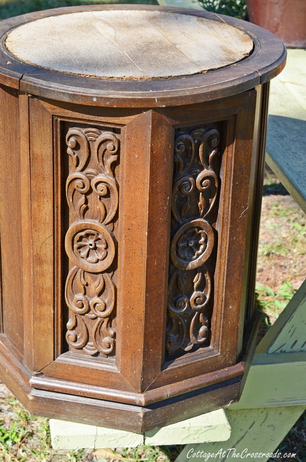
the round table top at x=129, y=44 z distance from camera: 1387 millimeters.
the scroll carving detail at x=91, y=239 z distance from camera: 1308 millimeters.
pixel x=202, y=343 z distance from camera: 1407 millimeters.
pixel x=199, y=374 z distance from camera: 1411 millimeters.
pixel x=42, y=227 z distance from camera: 1306 millimeters.
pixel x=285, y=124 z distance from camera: 1862 millimeters.
